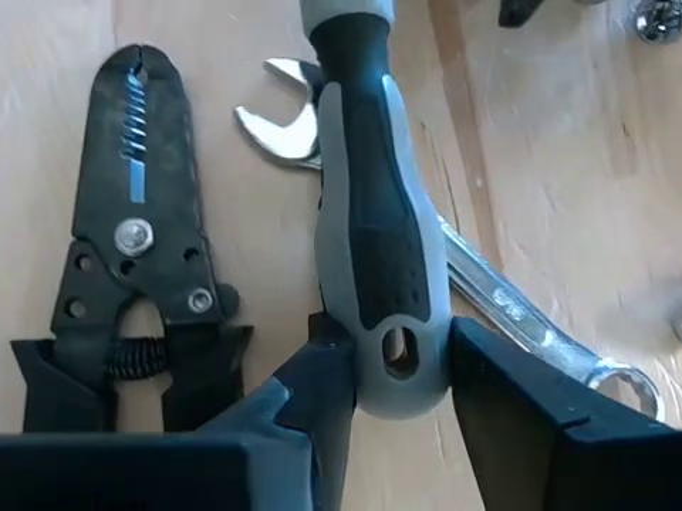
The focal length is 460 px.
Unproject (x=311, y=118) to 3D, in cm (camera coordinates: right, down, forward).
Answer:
(-0.8, -3.7, 12.5)

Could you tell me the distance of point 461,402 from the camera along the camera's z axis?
95 mm

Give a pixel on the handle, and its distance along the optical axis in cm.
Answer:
(374,242), 9.6 cm

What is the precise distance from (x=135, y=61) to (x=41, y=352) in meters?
0.07

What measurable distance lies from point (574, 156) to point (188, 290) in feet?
0.38

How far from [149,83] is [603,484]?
12.5 cm

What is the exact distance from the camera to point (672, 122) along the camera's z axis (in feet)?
0.46

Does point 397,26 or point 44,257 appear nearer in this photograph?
point 44,257

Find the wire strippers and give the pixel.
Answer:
(132,256)

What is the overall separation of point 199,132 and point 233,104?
0.01 metres

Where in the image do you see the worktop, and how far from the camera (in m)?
[26,142], 0.119 m

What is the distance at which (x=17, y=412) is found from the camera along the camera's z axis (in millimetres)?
109

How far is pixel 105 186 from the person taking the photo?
0.11 metres

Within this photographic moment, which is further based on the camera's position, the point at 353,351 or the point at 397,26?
the point at 397,26

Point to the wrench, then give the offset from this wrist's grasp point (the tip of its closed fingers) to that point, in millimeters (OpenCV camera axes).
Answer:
(523, 320), offset (34, -1, 14)

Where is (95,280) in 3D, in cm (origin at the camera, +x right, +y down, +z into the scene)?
(-5.7, 0.6, 11.0)

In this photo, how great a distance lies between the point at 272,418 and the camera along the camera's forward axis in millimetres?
62

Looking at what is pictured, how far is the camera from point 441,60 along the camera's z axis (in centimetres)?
13.5

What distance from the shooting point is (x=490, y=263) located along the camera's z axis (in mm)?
127

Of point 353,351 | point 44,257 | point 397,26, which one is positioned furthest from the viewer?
point 397,26

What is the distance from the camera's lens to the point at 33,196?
0.12 meters
